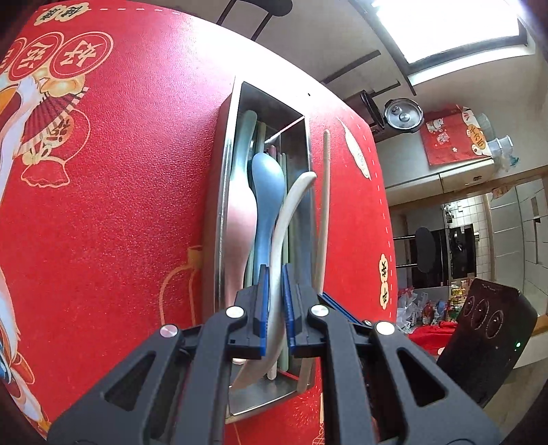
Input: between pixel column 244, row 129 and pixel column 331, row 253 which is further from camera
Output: pixel column 331, row 253
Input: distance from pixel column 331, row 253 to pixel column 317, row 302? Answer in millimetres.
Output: approximately 187 mm
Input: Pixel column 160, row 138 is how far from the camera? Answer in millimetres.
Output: approximately 147 mm
